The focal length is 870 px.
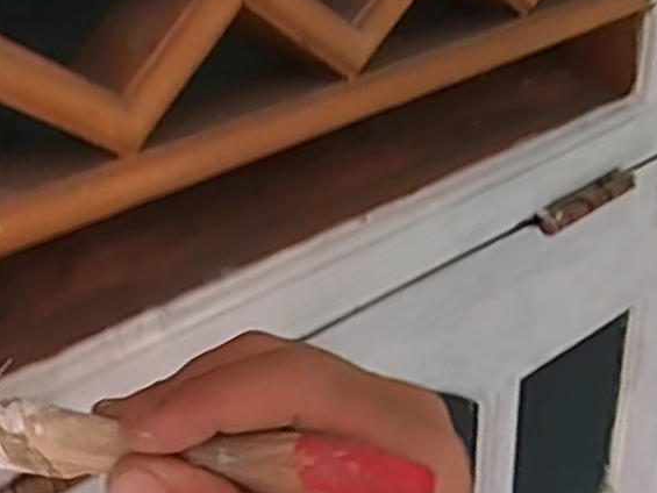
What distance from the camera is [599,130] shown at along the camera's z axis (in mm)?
523

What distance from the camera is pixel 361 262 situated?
421 mm

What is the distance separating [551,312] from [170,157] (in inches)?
11.94

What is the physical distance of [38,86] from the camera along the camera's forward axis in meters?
0.28

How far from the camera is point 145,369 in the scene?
1.121 feet

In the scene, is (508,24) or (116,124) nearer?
(116,124)

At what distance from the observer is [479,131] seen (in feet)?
1.65

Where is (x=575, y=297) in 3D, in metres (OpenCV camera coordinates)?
(0.145, 0.029, 0.566)

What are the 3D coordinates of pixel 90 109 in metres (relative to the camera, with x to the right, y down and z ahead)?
(-0.083, -0.048, 0.295)

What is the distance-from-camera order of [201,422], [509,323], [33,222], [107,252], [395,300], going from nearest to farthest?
[201,422] → [33,222] → [107,252] → [395,300] → [509,323]

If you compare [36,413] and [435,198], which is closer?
[36,413]

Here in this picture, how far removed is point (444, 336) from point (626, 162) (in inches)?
6.35

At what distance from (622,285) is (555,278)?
3.10 inches

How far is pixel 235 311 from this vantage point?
14.73 inches

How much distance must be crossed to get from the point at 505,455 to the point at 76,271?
0.31m

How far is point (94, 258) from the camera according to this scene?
383 mm

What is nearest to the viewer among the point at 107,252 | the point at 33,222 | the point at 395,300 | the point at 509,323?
the point at 33,222

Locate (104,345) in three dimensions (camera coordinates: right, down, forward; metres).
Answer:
(-0.088, 0.039, 0.335)

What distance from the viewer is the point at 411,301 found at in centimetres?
45.1

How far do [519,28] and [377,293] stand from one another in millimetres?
150

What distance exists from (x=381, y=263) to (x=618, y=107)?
197 mm

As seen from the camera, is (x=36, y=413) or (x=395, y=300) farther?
(x=395, y=300)

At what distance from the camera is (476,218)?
1.523ft
